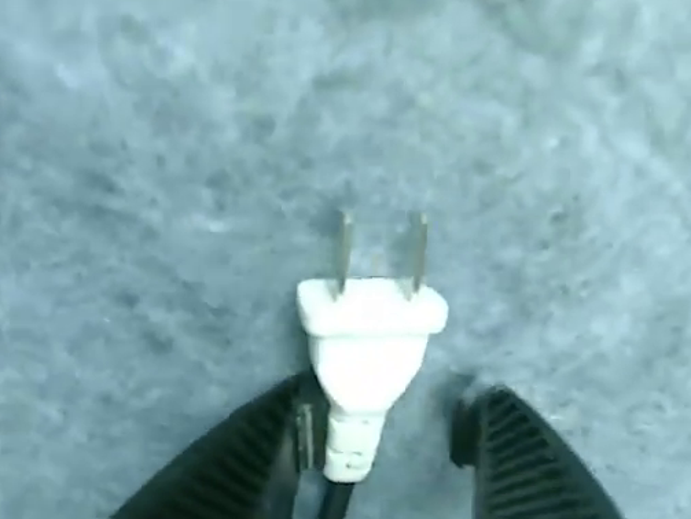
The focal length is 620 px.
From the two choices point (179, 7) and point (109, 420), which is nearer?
point (179, 7)

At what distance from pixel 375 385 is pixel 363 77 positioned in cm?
5.5

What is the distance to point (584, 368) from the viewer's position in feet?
0.414

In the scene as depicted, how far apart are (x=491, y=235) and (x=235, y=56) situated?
5.6 centimetres

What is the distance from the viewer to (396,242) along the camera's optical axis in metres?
0.118

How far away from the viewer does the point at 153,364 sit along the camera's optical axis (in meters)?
0.129

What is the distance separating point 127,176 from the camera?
11.6 centimetres

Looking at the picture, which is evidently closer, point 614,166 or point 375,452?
point 614,166

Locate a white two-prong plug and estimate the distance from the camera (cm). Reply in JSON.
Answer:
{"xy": [368, 330], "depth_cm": 10.9}

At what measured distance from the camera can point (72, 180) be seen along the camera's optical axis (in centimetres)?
11.6

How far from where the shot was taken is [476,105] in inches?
4.31

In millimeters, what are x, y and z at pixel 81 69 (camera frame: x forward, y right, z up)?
(110, -45, 32)

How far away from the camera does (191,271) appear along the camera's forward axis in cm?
12.2

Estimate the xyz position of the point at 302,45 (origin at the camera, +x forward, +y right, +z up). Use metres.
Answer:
(0.107, -0.007, 0.036)

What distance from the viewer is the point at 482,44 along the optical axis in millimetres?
106

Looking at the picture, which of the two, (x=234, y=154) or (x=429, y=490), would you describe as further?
(x=429, y=490)

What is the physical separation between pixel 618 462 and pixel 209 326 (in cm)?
9.3

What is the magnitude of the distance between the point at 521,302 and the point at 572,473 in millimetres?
37
